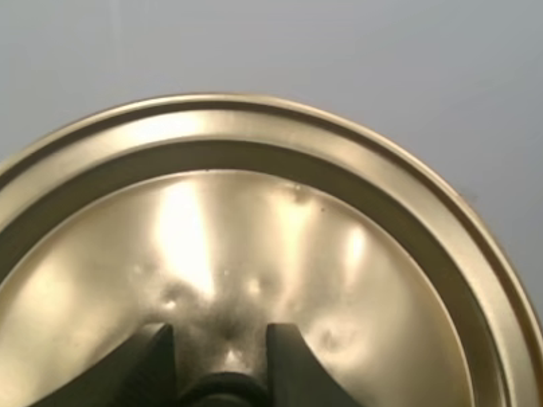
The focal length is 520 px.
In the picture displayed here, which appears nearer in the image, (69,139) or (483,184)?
(69,139)

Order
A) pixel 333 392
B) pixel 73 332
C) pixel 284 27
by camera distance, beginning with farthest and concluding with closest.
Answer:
pixel 284 27 → pixel 73 332 → pixel 333 392

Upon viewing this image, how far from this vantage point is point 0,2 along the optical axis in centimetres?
34.2

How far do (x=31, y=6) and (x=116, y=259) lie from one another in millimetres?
275

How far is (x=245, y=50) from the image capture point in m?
0.347

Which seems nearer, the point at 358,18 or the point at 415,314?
the point at 415,314

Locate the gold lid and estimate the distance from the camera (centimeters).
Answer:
(229, 233), 14.2 centimeters

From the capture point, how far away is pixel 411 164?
0.136 m

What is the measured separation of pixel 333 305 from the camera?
139 mm

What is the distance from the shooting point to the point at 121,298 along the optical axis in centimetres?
13.7

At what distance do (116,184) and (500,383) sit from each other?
0.372ft

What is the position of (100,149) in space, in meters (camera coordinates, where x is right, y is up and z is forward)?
(-0.045, 0.014, 0.137)

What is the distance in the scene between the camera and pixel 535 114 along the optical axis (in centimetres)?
38.3

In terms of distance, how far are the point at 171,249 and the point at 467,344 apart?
8.3cm

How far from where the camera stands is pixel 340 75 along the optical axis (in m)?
0.356

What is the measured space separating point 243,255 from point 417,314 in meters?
0.050

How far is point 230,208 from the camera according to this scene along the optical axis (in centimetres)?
14.3

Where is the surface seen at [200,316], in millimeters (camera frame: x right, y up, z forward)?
(-18, -29, 135)
